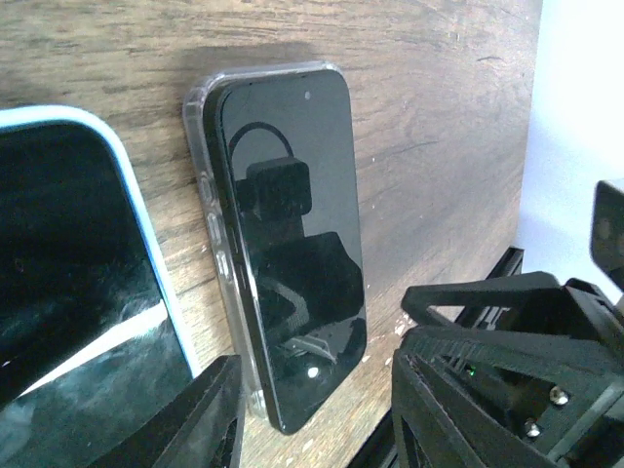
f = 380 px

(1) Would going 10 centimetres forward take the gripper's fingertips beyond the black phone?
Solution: Yes
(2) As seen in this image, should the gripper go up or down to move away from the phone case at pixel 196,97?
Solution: Down
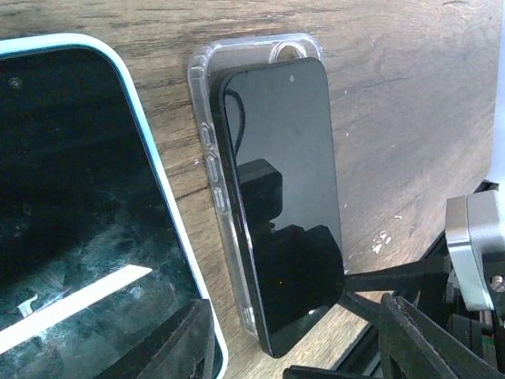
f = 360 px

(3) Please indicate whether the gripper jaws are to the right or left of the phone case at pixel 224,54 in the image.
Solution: Right
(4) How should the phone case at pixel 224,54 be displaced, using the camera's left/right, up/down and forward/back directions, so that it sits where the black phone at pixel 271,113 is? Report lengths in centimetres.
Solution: 1.9 centimetres to the right, 2.3 centimetres down, 0.9 centimetres forward
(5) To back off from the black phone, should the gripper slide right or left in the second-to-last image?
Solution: Right
